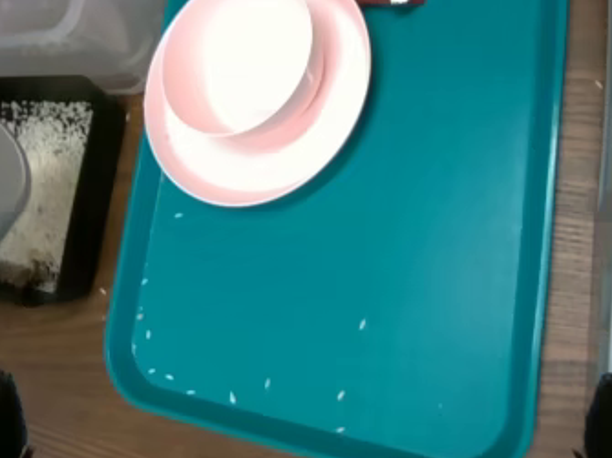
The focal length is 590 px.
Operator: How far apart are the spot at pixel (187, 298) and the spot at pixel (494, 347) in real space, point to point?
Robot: 21.6 cm
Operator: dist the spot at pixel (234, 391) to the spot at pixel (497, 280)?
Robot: 19.0 cm
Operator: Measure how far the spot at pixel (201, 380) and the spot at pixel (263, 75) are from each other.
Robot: 22.2 cm
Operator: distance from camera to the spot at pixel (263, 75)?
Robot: 42.6 cm
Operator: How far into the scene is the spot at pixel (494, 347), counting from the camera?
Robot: 34.7 cm
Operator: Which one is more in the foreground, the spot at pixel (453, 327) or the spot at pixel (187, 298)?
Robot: the spot at pixel (453, 327)
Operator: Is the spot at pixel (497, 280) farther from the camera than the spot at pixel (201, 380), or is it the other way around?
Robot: the spot at pixel (201, 380)
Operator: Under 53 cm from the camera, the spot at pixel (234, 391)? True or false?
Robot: true
